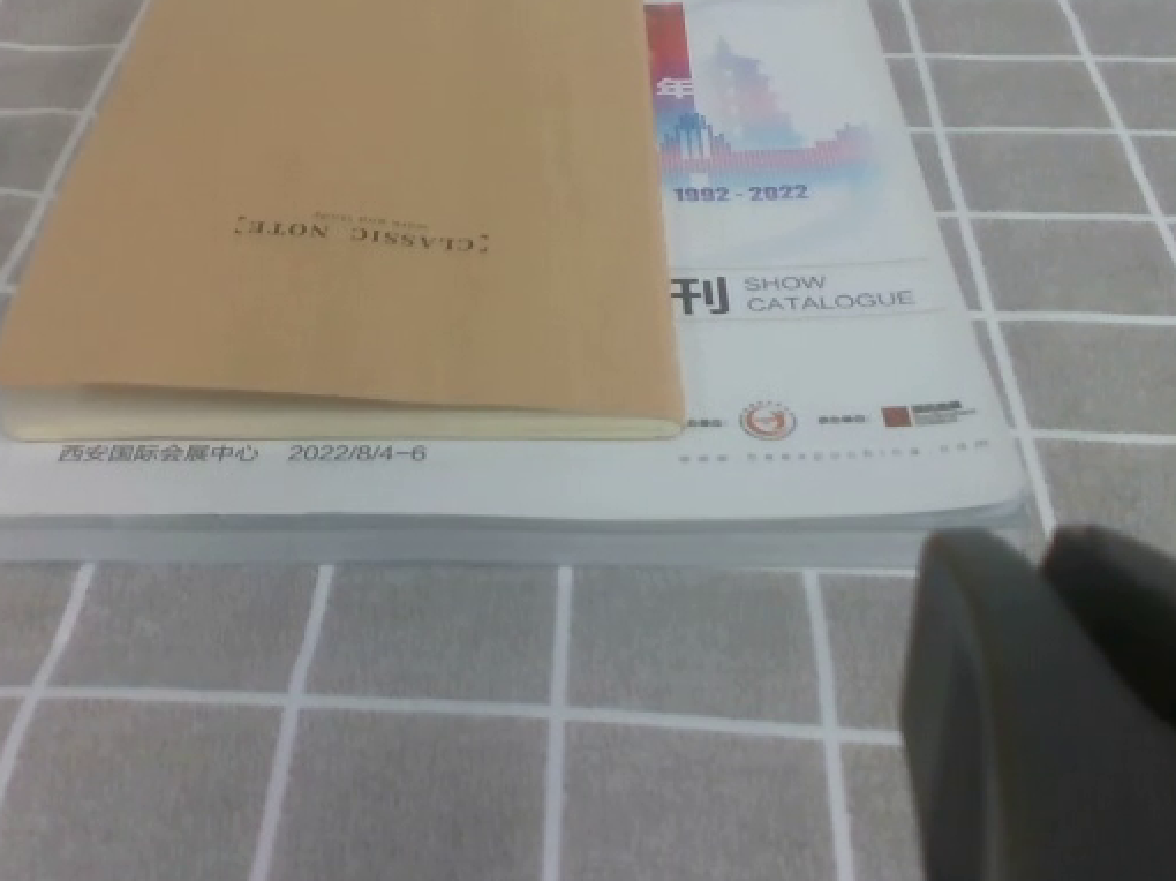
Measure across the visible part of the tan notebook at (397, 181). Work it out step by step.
Actual size ≈ 14.3 cm
Edge pixels: (64, 183), (657, 181)
Apparent size = √((657 − 64)² + (183 − 181)²) = 593 px
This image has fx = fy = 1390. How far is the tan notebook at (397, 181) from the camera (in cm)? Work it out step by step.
Depth = focal length × actual size ÷ apparent size = 1390 × 14.3 ÷ 593 = 33.5 cm
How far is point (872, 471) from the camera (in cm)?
28.2
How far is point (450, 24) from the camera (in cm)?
39.5
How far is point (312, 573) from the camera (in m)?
0.28
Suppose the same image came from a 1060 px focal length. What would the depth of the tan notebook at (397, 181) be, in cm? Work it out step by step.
Depth = focal length × actual size ÷ apparent size = 1060 × 14.3 ÷ 593 = 25.6 cm
